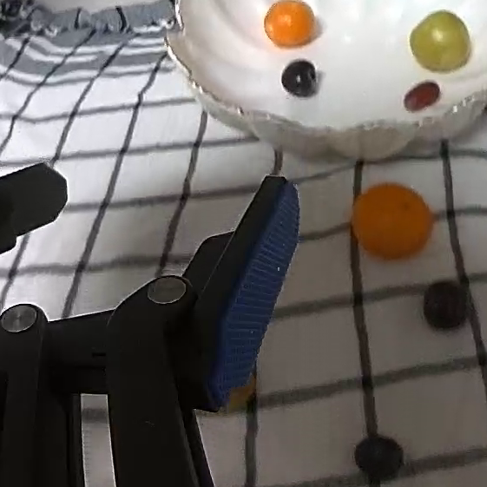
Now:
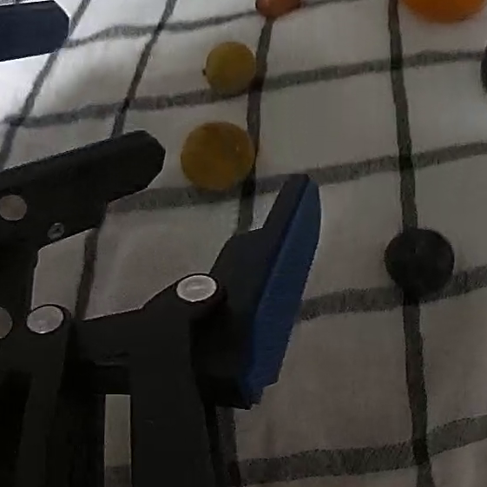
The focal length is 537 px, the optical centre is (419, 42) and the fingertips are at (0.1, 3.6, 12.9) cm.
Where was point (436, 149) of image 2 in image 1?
[390, 371]
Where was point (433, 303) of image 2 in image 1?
[390, 483]
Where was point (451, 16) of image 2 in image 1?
[401, 252]
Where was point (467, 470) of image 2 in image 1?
out of view
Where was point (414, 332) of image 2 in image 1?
out of view
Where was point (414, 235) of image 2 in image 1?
[374, 442]
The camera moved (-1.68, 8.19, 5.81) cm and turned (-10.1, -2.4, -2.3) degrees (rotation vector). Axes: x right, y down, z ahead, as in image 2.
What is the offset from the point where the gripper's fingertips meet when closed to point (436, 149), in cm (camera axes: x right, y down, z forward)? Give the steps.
In image 1: (390, 371)
Lens distortion: too large to triangulate
Depth by eye: about 20.3 cm
Right of the camera = (x - centre x) * depth / focal length = (436 - 419) * 20.3 / 537 = 0.6 cm
Down from the camera = (y - centre y) * depth / focal length = (149 - 42) * 20.3 / 537 = 4.0 cm
From the fingertips = (right, down, depth) - fingertips = (0.6, 4.0, 20.3) - (0.1, 3.6, 12.9) = (0.5, 0.4, 7.4) cm
Would closing now pinch that exact spot? no
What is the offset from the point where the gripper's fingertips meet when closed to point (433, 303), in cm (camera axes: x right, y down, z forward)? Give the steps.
In image 1: (390, 483)
Lens distortion: too large to triangulate
Depth by eye: about 15.7 cm
Right of the camera: about 0.4 cm
Down from the camera: about 8.3 cm
From the fingertips = (right, down, depth) - fingertips = (0.4, 8.3, 15.7) - (0.1, 3.6, 12.9) = (0.3, 4.7, 2.8) cm
Would closing now pinch that exact spot? no
